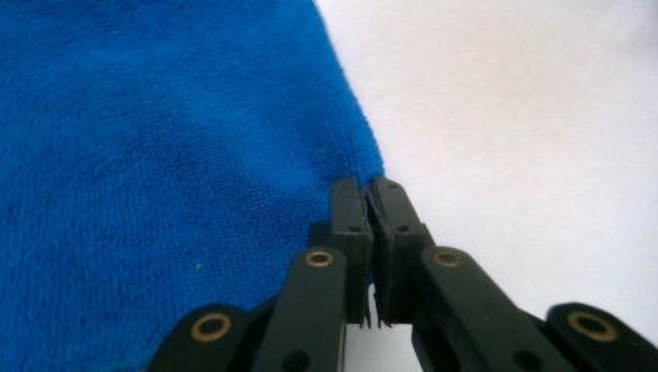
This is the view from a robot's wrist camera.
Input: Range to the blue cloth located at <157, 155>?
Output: 4.8 inches
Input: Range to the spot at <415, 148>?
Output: 6.3 inches
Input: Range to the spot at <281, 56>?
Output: 6.6 inches
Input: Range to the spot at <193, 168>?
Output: 4.8 inches
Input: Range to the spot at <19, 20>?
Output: 5.9 inches
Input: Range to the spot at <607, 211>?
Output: 6.4 inches
